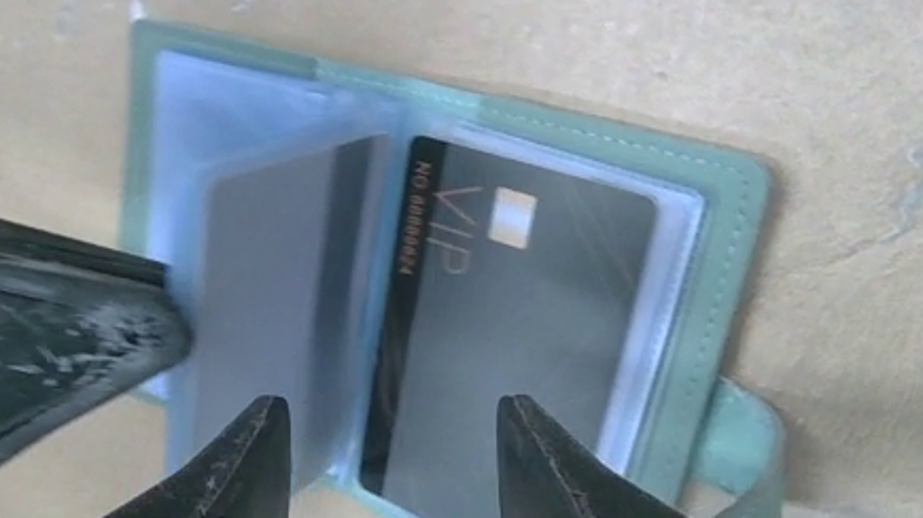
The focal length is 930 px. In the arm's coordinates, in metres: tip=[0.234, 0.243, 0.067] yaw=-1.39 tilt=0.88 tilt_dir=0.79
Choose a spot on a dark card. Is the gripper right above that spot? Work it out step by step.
Dark card: at (525, 238)
Spot straight below the gripper: (535, 350)
Gap right in the picture ~ -0.003 m
Gap up in the picture ~ 0.023 m
Picture right, in the arm's axes = (cos(yaw), sin(yaw)) = (cos(-1.39), sin(-1.39)) = (0.180, -0.984)
Picture up, in the arm's axes = (-sin(yaw), cos(yaw)) = (0.984, 0.180)
Move = gap right * picture right + gap up * picture up = -0.003 * (0.180, -0.984) + 0.023 * (0.984, 0.180) = (0.022, 0.007) m
New position = tip + move = (0.234, 0.243) + (0.022, 0.007) = (0.256, 0.250) m
Distance to move = sqrt(0.022**2 + 0.007**2) = 0.023 m
Lined up (within 0.02 m)? 0.023 >= 0.02, so no
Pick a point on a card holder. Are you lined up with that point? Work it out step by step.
Card holder: at (300, 270)
Spot straight below the gripper: (535, 350)
Gap right in the picture ~ -0.035 m
Gap up in the picture ~ 0.018 m
Picture right, in the arm's axes = (cos(yaw), sin(yaw)) = (cos(-1.39), sin(-1.39)) = (0.180, -0.984)
Picture up, in the arm's axes = (-sin(yaw), cos(yaw)) = (0.984, 0.180)
Move = gap right * picture right + gap up * picture up = -0.035 * (0.180, -0.984) + 0.018 * (0.984, 0.180) = (0.011, 0.038) m
New position = tip + move = (0.234, 0.243) + (0.011, 0.038) = (0.245, 0.281) m
Distance to move = sqrt(0.011**2 + 0.038**2) = 0.040 m
Lined up (within 0.02 m)? 0.040 >= 0.02, so no
